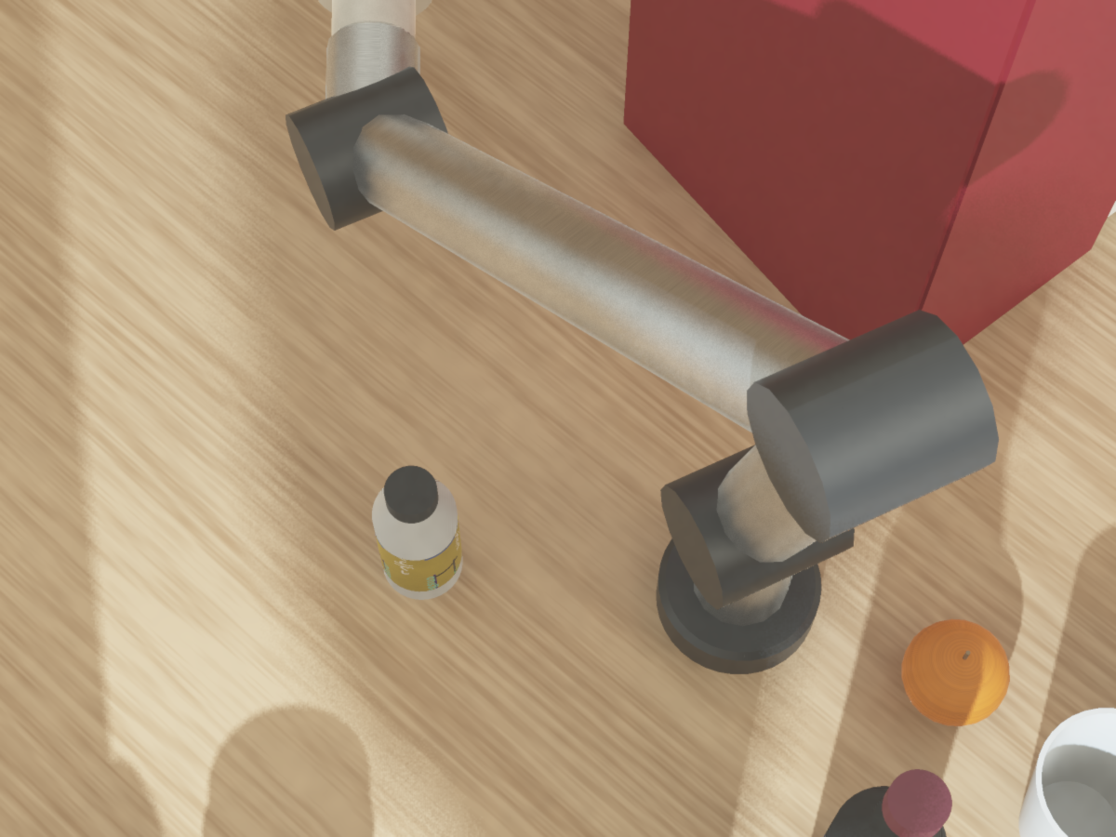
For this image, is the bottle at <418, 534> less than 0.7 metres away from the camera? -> no
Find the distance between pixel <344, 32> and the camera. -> ~1.188 metres
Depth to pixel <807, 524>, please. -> ~0.846 metres
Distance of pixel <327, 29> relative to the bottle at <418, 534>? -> ~0.429 metres
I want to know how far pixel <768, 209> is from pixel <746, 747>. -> ~0.330 metres
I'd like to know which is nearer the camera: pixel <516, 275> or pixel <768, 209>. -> pixel <516, 275>
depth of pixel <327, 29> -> ~1.374 metres
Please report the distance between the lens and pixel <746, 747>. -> ~1.166 metres
